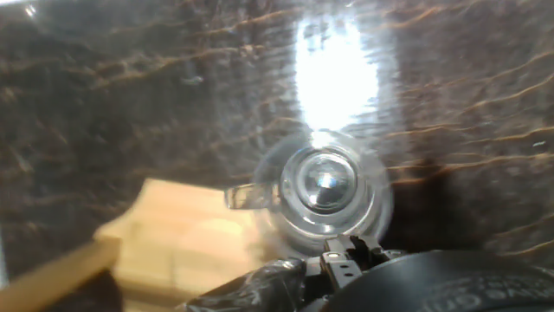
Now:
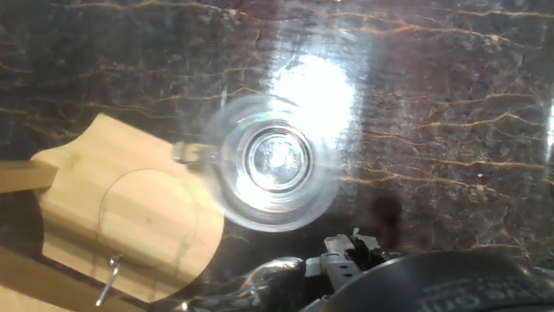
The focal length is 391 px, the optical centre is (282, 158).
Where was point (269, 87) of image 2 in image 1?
[301, 111]
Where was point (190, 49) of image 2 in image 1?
[215, 95]
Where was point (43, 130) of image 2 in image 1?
[100, 206]
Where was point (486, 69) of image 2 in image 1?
[525, 30]
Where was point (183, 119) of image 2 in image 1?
[227, 163]
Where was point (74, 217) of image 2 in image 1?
[151, 281]
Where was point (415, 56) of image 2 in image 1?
[443, 40]
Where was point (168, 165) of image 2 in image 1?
[223, 212]
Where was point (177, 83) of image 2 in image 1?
[213, 131]
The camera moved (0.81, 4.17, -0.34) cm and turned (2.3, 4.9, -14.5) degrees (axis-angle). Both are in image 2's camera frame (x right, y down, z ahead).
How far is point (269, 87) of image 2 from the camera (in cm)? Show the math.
Match in image 1: (301, 111)
Lens distortion: small
Without the rotation = (301, 111) rotated by (-2.3, -4.9, 14.5) degrees = (277, 129)
Disparity in y = 129 - 87 = 42 px
Pixels from centre = 129 - 158 = -29 px
Depth = (focal length * move down - pixels from centre * move ahead) / disparity = (391 * 4.17 - (-29) * (-0.34)) / 42 = (1630.47 - 9.86) / 42 = 1620.61 / 42 = 38.6 cm
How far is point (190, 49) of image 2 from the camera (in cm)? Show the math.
Match in image 1: (215, 95)
Lens distortion: small
Without the rotation = (215, 95) rotated by (-2.3, -4.9, 14.5) degrees = (197, 91)
Disparity in y = 91 - 49 = 42 px
Pixels from centre = 91 - 158 = -67 px
Depth = (focal length * move down - pixels from centre * move ahead) / disparity = (391 * 4.17 - (-67) * (-0.34)) / 42 = (1630.47 - 22.78) / 42 = 1607.69 / 42 = 38.3 cm
